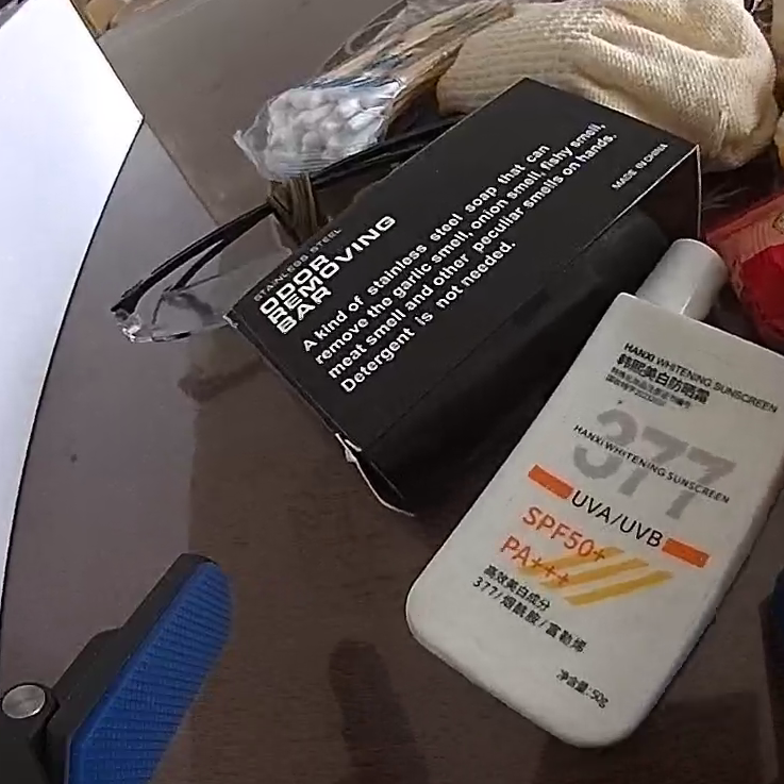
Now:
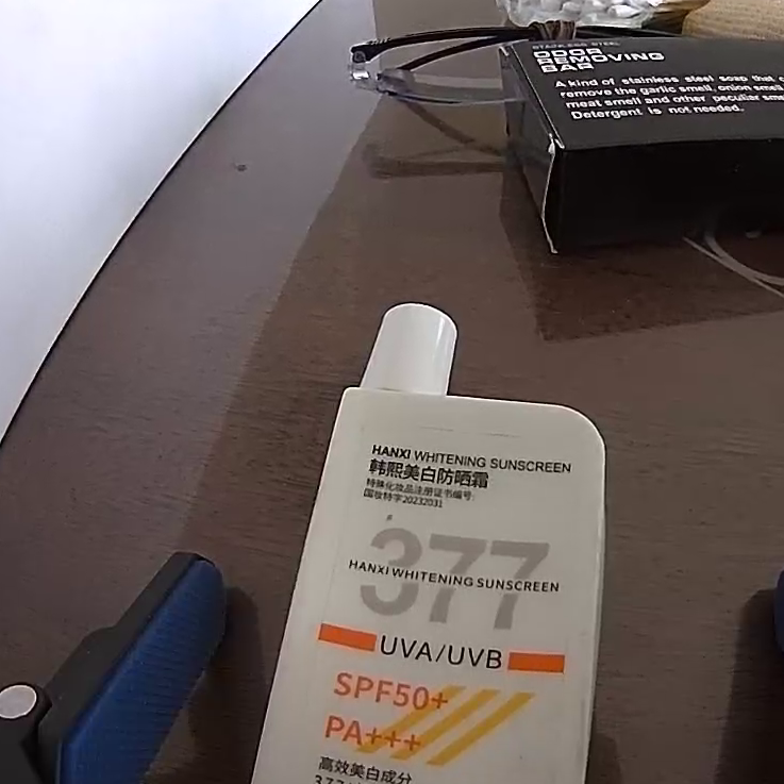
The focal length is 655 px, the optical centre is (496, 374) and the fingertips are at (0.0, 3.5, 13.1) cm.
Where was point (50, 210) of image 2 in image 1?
out of view
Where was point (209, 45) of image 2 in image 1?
[19, 297]
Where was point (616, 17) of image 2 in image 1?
[355, 134]
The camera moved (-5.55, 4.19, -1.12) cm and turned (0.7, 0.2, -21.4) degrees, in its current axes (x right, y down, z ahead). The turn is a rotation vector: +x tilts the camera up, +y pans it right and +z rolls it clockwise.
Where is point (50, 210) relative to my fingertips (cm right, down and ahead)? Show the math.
Same point in image 1: out of view, so can't triangulate
Depth ≈ 13.3 cm
Right of the camera ≈ -11.2 cm
Down from the camera ≈ -4.1 cm
From the fingertips = (right, down, depth) − fingertips = (-11.2, -4.1, 13.3) − (0.0, 3.5, 13.1) = (-11.2, -7.6, 0.2) cm
Is that point where the fingertips would close? no
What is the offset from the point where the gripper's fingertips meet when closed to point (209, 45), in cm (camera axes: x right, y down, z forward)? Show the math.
Same point in image 1: (19, 297)
Lens distortion: too large to triangulate
Depth ≈ 18.7 cm
Right of the camera ≈ -9.8 cm
Down from the camera ≈ -11.2 cm
From the fingertips = (right, down, depth) − fingertips = (-9.8, -11.2, 18.7) − (0.0, 3.5, 13.1) = (-9.8, -14.7, 5.6) cm
Is that point where the fingertips would close? no
